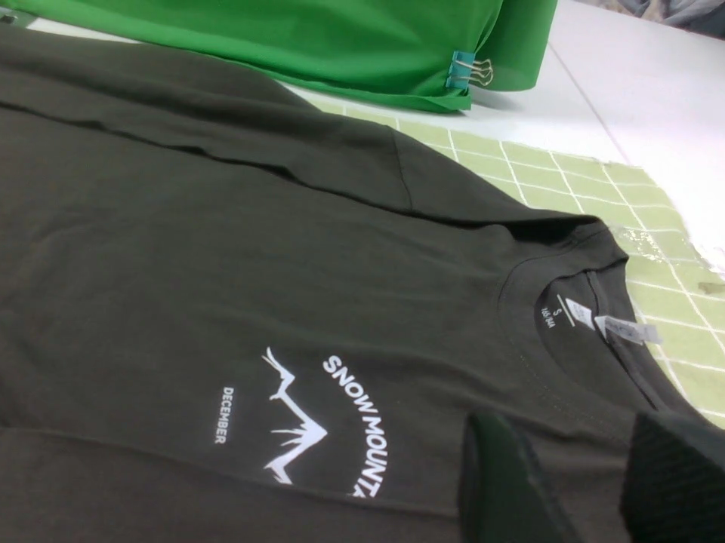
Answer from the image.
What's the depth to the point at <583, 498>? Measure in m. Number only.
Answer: 0.310
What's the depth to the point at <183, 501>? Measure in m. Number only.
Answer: 0.253
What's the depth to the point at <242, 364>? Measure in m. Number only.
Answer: 0.318
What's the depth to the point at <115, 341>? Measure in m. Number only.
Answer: 0.308
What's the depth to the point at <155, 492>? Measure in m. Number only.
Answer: 0.252
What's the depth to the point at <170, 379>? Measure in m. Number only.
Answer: 0.299
